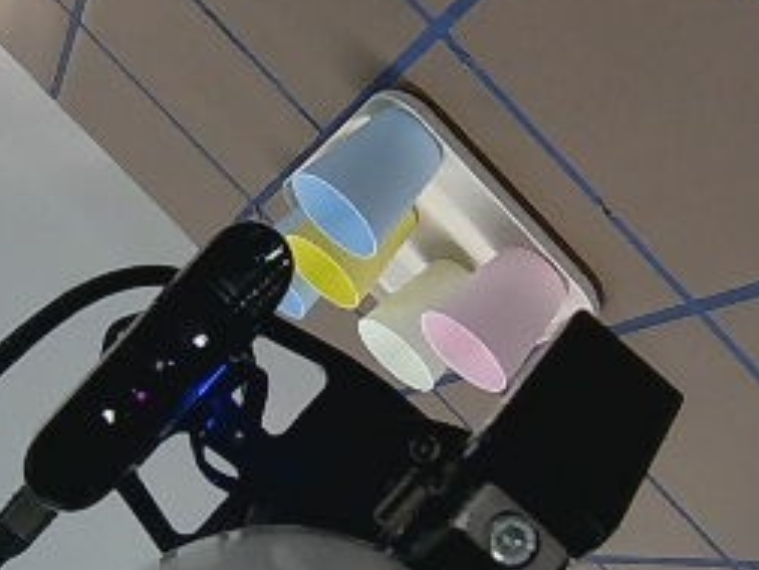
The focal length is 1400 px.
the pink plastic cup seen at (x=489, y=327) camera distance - 95.8 cm
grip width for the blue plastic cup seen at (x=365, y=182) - 9.9 cm
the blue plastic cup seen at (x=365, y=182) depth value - 94.3 cm
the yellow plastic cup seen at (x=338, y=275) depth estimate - 106.4 cm
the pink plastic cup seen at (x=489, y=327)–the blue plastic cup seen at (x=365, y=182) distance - 13.0 cm
